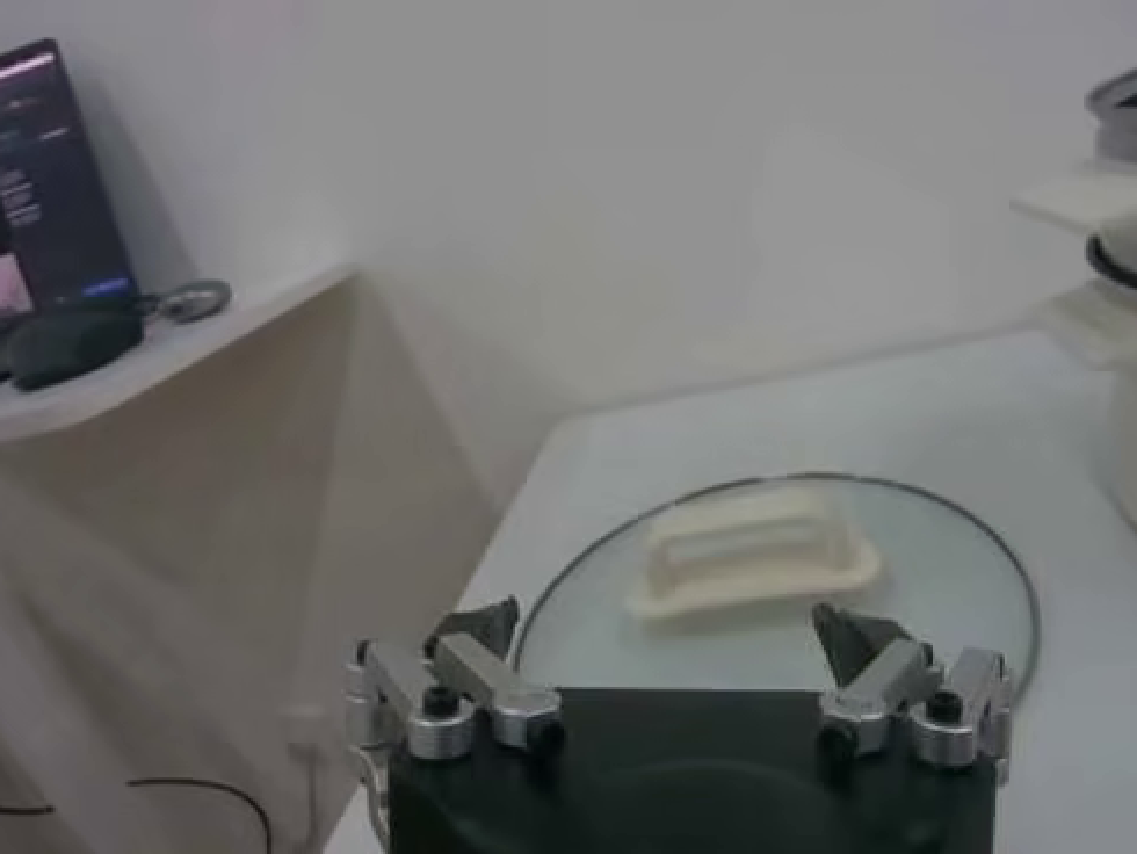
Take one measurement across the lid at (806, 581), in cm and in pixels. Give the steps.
Actual size ≈ 28.3 cm
Endpoints: (555, 581), (1029, 581)
Size in the image = 1029 - 555 = 474 px
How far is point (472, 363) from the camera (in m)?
0.779
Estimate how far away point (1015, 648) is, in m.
0.358
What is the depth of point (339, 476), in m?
0.860
